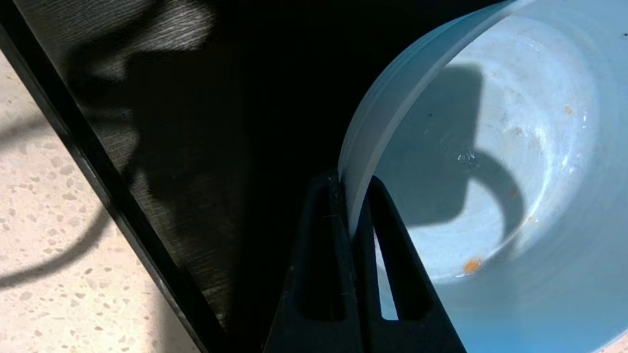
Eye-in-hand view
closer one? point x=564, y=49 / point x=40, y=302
Point x=564, y=49.
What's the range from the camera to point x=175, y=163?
6.3 inches.
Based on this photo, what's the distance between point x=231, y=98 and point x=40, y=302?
4.8 inches.
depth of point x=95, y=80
5.8 inches.
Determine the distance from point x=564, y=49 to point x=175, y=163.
5.3 inches.
